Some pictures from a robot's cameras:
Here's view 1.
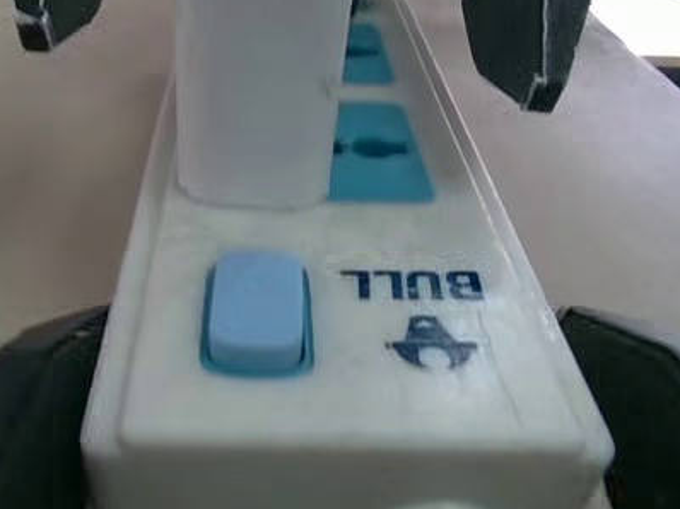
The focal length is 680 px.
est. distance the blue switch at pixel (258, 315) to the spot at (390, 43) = 9.4 cm
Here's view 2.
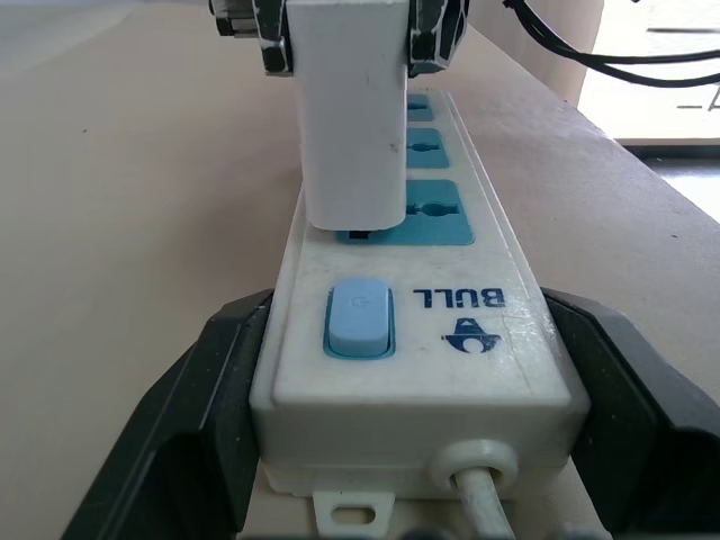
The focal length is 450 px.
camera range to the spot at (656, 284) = 14.5 cm
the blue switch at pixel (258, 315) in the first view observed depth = 7.9 cm
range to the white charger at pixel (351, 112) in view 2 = 8.5 cm
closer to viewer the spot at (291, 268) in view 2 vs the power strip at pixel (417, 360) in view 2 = The power strip at pixel (417, 360) in view 2
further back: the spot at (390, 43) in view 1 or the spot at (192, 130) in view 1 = The spot at (390, 43) in view 1
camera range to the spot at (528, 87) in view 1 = 10.8 cm
